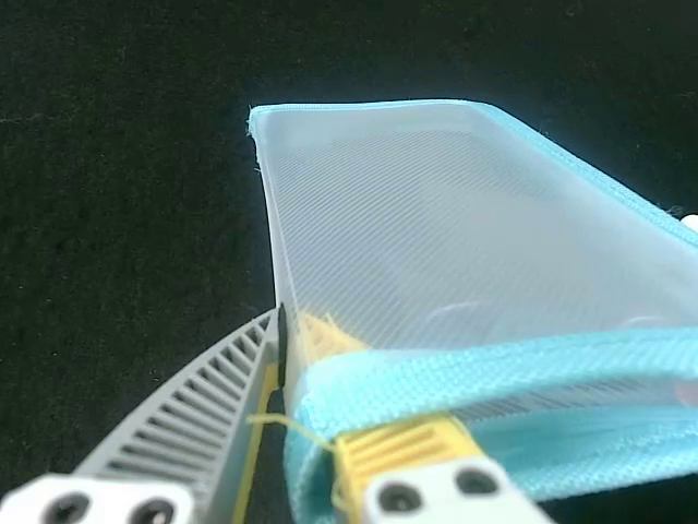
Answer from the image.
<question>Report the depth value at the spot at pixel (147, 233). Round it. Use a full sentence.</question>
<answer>The spot at pixel (147, 233) appears at a camera distance of 25cm.</answer>
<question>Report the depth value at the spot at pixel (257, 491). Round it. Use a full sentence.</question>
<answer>The spot at pixel (257, 491) appears at a camera distance of 21cm.</answer>
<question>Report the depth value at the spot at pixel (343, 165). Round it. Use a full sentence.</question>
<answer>The spot at pixel (343, 165) appears at a camera distance of 26cm.</answer>
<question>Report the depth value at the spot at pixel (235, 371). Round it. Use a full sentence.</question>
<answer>The spot at pixel (235, 371) appears at a camera distance of 11cm.</answer>
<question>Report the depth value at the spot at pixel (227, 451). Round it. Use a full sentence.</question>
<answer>The spot at pixel (227, 451) appears at a camera distance of 9cm.</answer>
